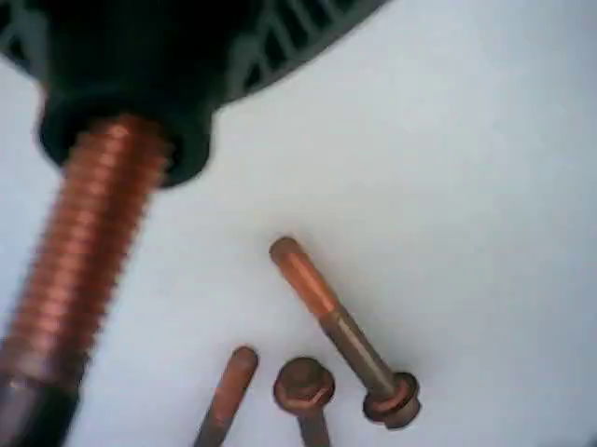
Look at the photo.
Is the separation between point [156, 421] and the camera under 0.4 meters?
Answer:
Yes
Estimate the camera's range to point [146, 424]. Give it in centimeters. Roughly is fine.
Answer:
Point [146, 424] sits about 20 centimeters away.
